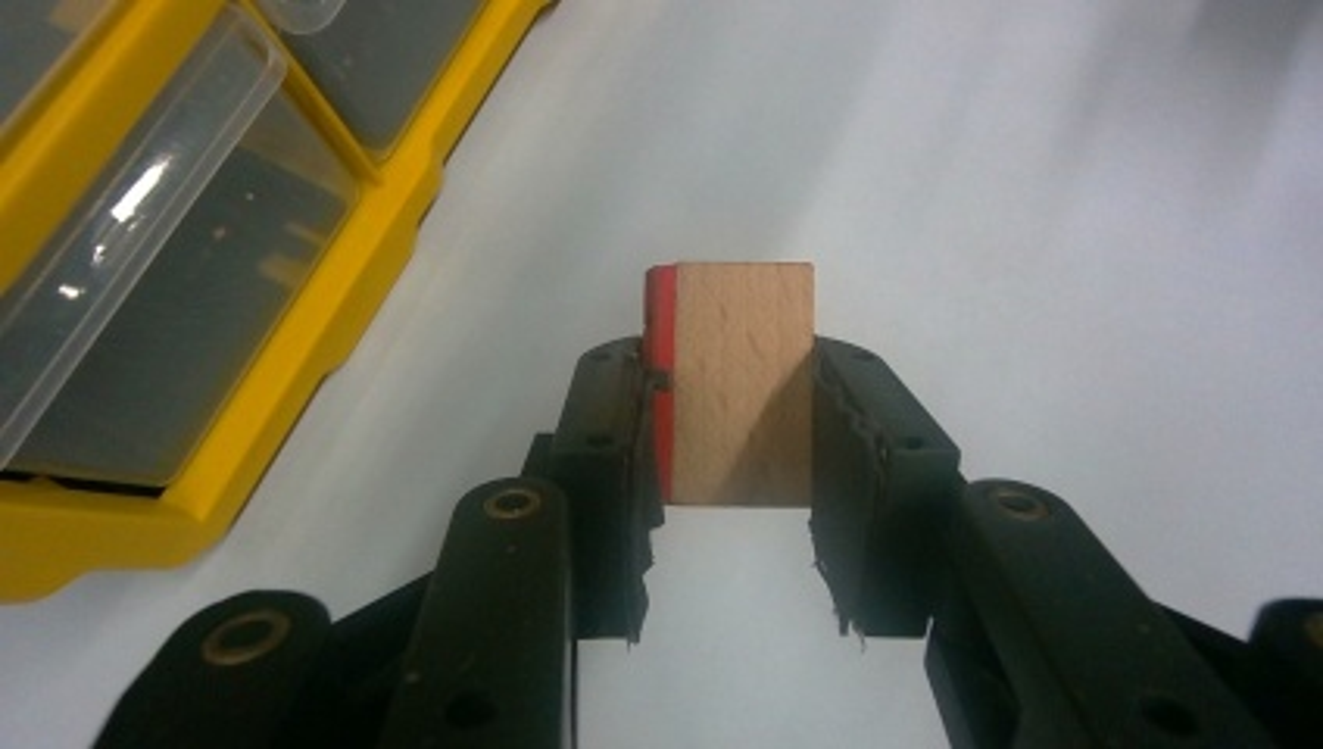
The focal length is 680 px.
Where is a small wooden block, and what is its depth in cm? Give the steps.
Location: (741, 382)
Opposite edges: (740, 505), (744, 264)
Span in the image = √((744 - 740)² + (505 - 264)²) = 241 px
Real span ≈ 3.1 cm
Distance = focal length · real span / span in the image = 680 · 3.1 / 241 = 8.7 cm
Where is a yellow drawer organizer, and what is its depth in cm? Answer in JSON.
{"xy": [232, 132], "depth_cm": 15.7}
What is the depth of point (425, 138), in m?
0.24
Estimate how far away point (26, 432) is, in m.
0.14
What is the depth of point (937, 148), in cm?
26.1
